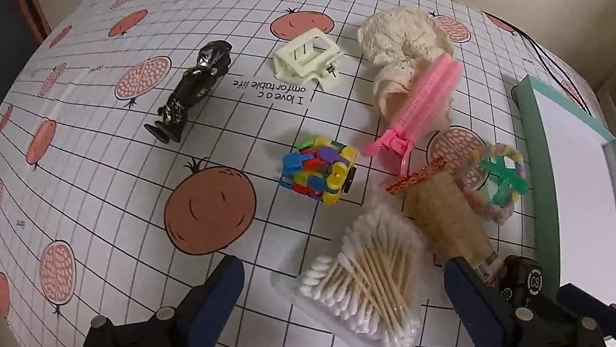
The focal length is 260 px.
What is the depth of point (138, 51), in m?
0.217
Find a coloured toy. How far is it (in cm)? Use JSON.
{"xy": [320, 171], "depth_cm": 15.3}
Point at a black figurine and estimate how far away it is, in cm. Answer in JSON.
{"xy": [198, 80], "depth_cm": 17.1}
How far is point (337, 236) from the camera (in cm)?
17.2
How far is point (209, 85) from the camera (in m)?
0.175
